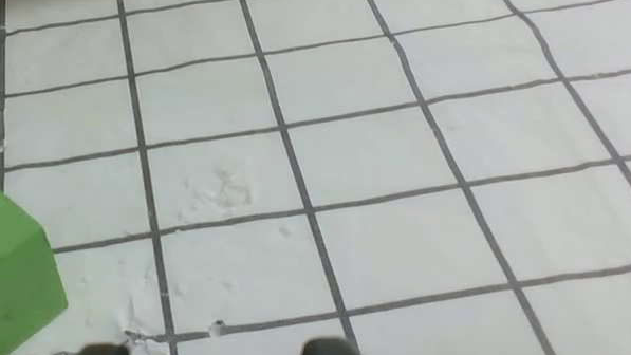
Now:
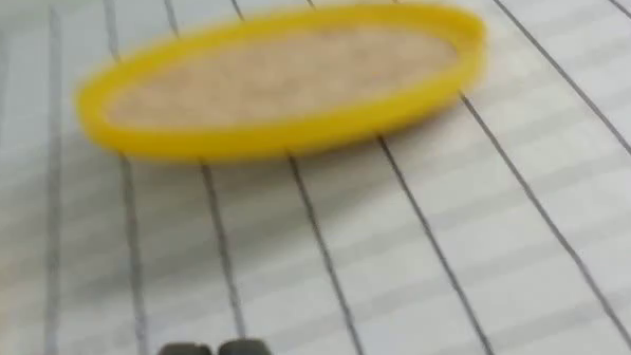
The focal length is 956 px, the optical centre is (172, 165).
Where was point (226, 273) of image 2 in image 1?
[1, 9]
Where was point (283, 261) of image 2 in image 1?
[71, 8]
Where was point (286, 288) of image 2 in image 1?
[68, 38]
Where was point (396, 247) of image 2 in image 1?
[205, 15]
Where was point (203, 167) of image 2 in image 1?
out of view
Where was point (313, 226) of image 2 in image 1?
out of view
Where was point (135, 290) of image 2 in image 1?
out of view
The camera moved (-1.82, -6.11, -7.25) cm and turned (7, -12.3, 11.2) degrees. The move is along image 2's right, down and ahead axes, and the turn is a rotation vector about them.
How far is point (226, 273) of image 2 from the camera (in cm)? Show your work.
Same point in image 1: (1, 9)
Lens distortion: small
With the camera's turn undone = (1, 9) rotated by (-7, 12.3, -11.2) degrees = (193, 144)
Shift in y = 144 - 273 = -129 px
Pixels from centre = 144 - 165 = -21 px
Depth = (focal length × move down - pixels from centre × move ahead) / shift = (956 × (-6.11) - (-21) × (-7.25)) / (-129) = (-5841.16 - 152.25) / (-129) = -5993.41 / (-129) = 46.5 cm
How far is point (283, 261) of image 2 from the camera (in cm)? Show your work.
Same point in image 1: (71, 8)
Lens distortion: small
With the camera's turn undone = (71, 8) rotated by (-7, 12.3, -11.2) degrees = (259, 128)
Shift in y = 128 - 261 = -133 px
Pixels from centre = 128 - 165 = -37 px
Depth = (focal length × move down - pixels from centre × move ahead) / shift = (956 × (-6.11) - (-37) × (-7.25)) / (-133) = (-5841.16 - 268.25) / (-133) = -6109.41 / (-133) = 45.9 cm
